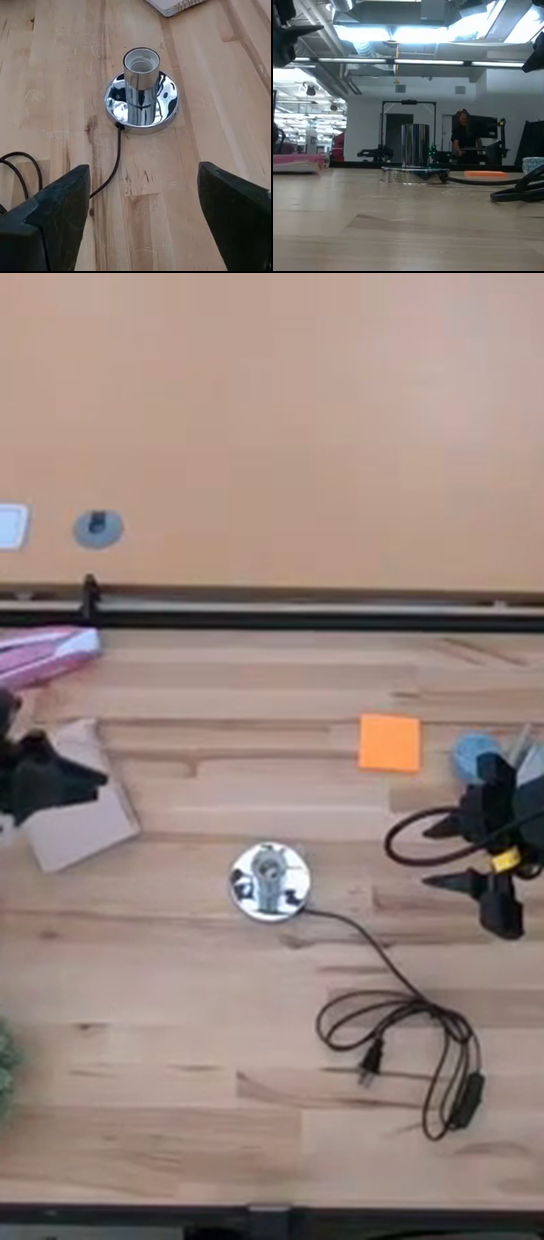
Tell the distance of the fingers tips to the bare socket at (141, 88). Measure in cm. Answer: 19.3
